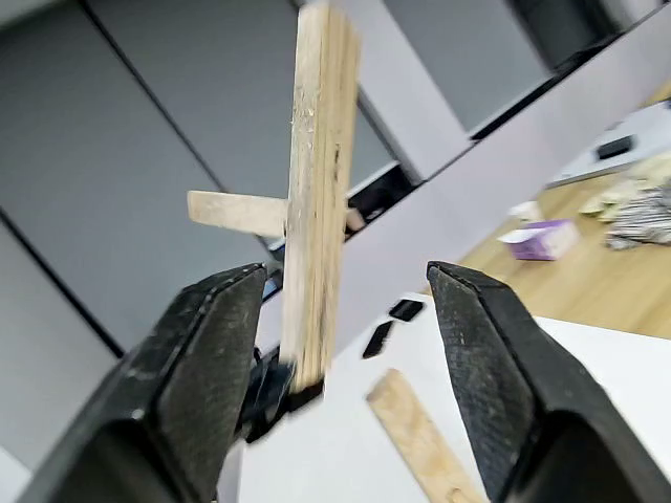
For this image, determine the depth of point (543, 340). A rough figure will do. Tell me briefly. -> Point (543, 340) has a depth from the camera of 59 millimetres.
Give me the depth of point (654, 241). A rough figure will do. Answer in a sentence. -> From the look of it, point (654, 241) is 588 millimetres from the camera.
Which is closer: point (500, 305), point (640, 247)? Answer in a sentence. -> Of point (500, 305) and point (640, 247), the one in front from the camera's view is point (500, 305).
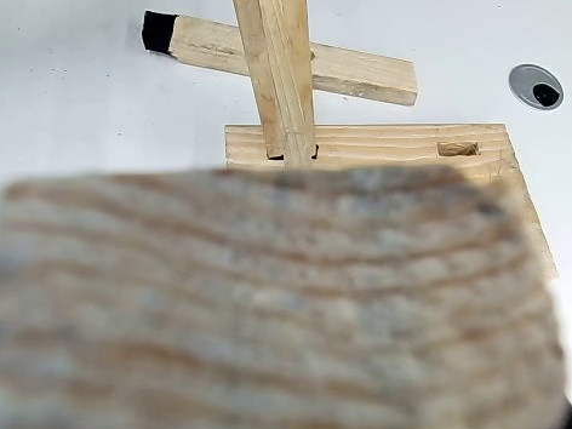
For this image, determine the depth of point (463, 141). A rough figure will do. Tell me briefly. -> Point (463, 141) has a depth from the camera of 302 millimetres.
Give me the depth of point (556, 193). A rough figure will do. Answer in a sentence. -> From the look of it, point (556, 193) is 306 millimetres from the camera.
Which is closer: point (188, 46), point (427, 26)? Answer in a sentence. -> Of point (188, 46) and point (427, 26), the one in front from the camera's view is point (188, 46).
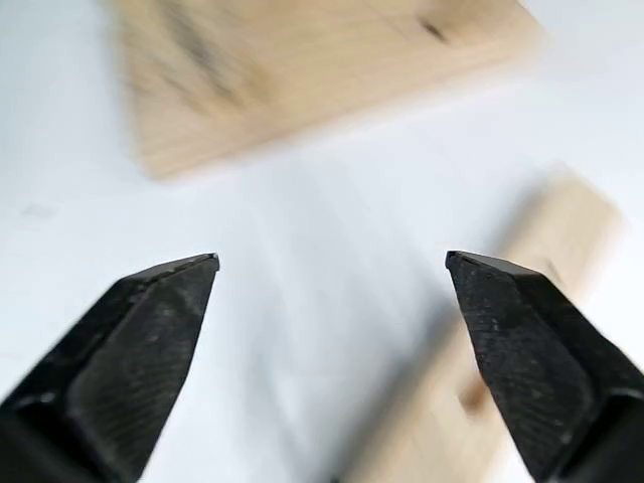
For this image, determine the depth of point (294, 226). A rough figure will do. Tell me briefly. -> Point (294, 226) has a depth from the camera of 173 millimetres.
Give me the depth of point (375, 368). A rough figure will do. Answer in a sentence. -> From the look of it, point (375, 368) is 146 millimetres from the camera.
Which is closer: point (566, 327), point (351, 374)? Answer in a sentence. -> Of point (566, 327) and point (351, 374), the one in front from the camera's view is point (566, 327).
